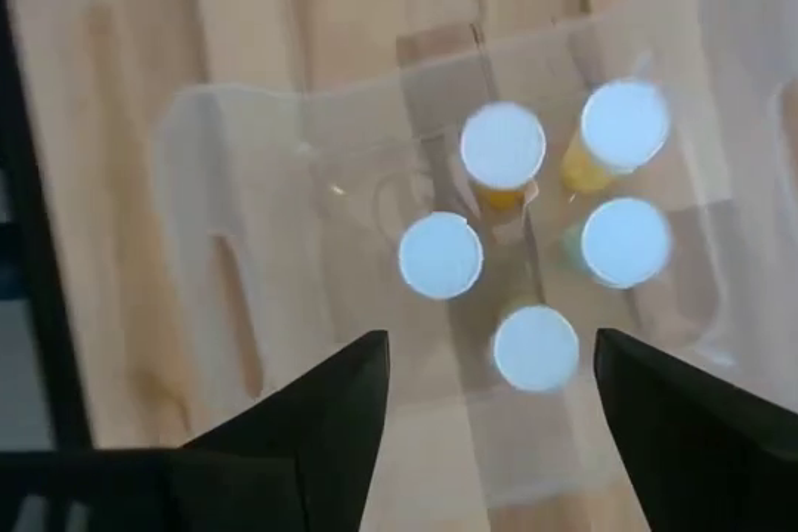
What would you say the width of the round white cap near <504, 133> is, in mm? 26 mm.
